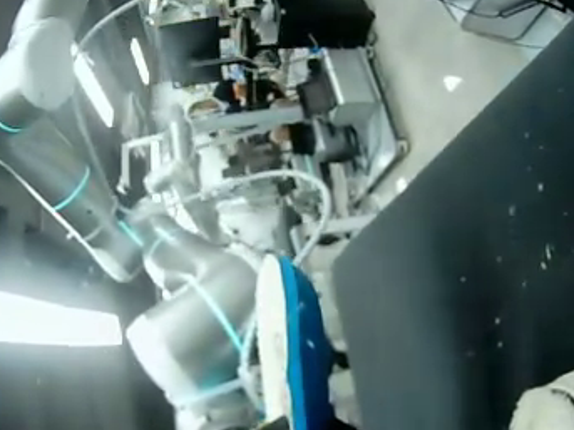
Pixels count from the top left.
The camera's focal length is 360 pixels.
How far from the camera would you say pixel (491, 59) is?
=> The camera is 39.7 inches from pixel (491, 59).
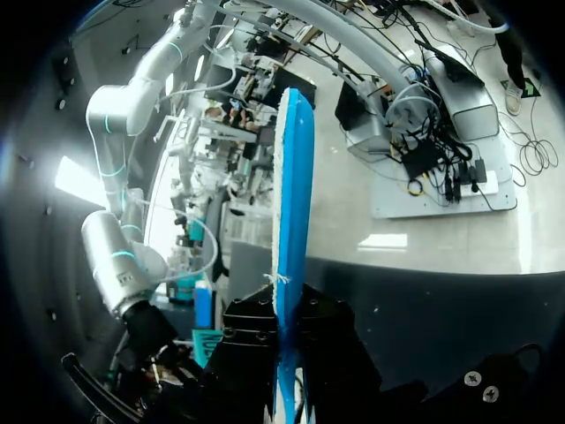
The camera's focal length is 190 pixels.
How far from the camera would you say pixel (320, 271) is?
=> The camera is 10.9 inches from pixel (320, 271).
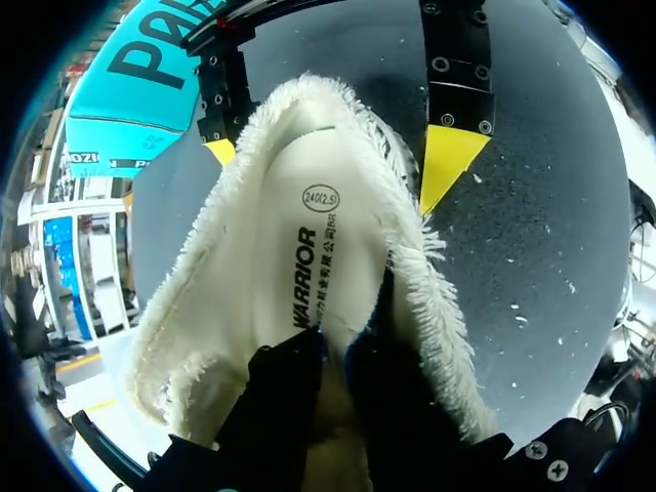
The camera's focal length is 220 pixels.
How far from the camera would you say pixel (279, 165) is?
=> The camera is 3.7 inches from pixel (279, 165).
